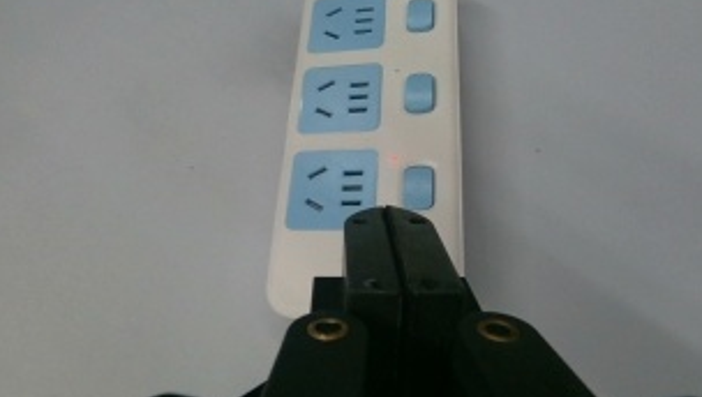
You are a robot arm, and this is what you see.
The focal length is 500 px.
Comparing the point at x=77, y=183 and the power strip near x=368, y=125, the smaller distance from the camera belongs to the power strip near x=368, y=125.
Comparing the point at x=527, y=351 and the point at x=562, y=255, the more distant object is the point at x=562, y=255.
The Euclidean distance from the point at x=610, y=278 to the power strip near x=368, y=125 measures 107mm.
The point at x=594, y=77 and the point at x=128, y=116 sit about 233mm from each other.
